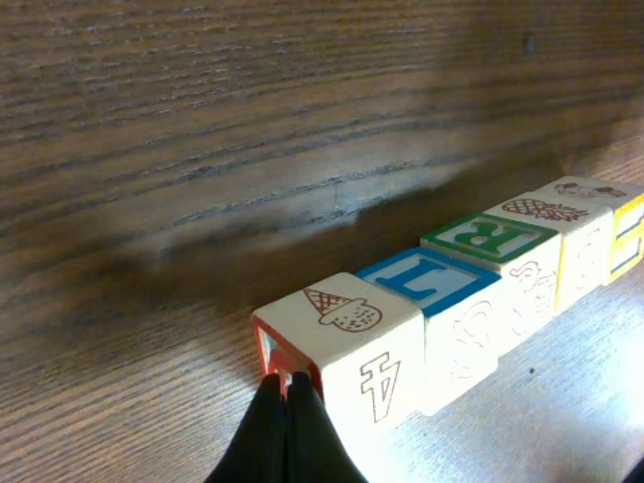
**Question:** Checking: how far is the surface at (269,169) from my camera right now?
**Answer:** 104 millimetres

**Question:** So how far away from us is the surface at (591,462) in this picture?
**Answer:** 314 millimetres

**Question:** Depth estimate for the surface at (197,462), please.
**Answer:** 112 millimetres

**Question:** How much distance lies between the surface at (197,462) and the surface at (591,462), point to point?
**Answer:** 312 millimetres

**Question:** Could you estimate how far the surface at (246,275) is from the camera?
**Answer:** 107 millimetres

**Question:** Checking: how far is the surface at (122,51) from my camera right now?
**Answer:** 79 millimetres

